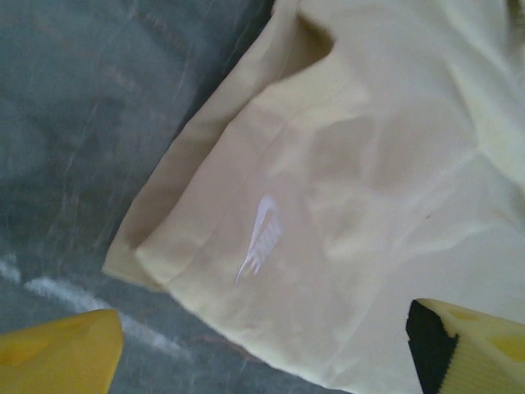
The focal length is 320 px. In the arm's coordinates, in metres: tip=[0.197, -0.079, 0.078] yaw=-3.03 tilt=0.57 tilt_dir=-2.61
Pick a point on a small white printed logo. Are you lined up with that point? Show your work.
Small white printed logo: pixel (258, 238)
Spot straight below the gripper: (206, 260)
Offset right in the picture ≈ 0.028 m
Offset up in the picture ≈ 0.002 m
Picture right, in the arm's axes = (cos(yaw), sin(yaw)) = (cos(-3.03), sin(-3.03)) = (-0.994, -0.111)
Picture up, in the arm's axes = (-sin(yaw), cos(yaw)) = (0.111, -0.994)
Move = offset right × picture right + offset up × picture up = 0.028 × (-0.994, -0.111) + 0.002 × (0.111, -0.994) = (-0.028, -0.005) m
Target = tip + move = (0.197, -0.079) + (-0.028, -0.005) = (0.169, -0.084) m
Distance to move = √((-0.028)² + (-0.005)²) = 0.028 m
Lined up (within 0.02 m)? 0.028 ≥ 0.02, so no
